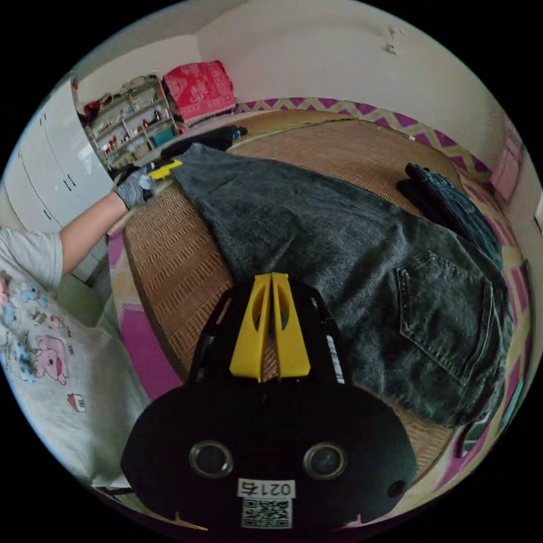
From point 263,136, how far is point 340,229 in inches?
36.29

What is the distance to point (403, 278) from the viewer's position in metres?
0.231

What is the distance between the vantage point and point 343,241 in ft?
0.947

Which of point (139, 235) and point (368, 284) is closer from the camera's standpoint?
point (368, 284)

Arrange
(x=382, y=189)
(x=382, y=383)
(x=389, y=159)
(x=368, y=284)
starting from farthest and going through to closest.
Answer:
1. (x=389, y=159)
2. (x=382, y=189)
3. (x=368, y=284)
4. (x=382, y=383)

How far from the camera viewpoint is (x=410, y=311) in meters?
0.196

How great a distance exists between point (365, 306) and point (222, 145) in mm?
953

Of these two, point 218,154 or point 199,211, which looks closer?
point 199,211

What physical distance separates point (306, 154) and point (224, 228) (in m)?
0.519

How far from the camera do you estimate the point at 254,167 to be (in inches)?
19.82

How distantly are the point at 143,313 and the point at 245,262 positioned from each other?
27.5cm

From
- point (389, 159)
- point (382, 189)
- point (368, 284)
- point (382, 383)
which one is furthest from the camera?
point (389, 159)

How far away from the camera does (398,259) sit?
0.251 m

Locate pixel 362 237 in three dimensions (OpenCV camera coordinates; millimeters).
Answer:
(180, -77, 290)

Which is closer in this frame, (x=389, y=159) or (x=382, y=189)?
(x=382, y=189)

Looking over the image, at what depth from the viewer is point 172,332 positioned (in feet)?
0.845

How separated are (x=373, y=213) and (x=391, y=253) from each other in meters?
0.126

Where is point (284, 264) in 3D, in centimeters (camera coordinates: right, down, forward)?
(1.9, -2.0, 27.2)

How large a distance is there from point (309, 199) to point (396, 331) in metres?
0.345

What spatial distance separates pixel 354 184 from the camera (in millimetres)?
407

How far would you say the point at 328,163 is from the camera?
492mm

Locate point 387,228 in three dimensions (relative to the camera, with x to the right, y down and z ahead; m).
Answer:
(0.254, -0.104, 0.293)

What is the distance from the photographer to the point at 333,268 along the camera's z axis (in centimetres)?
25.6
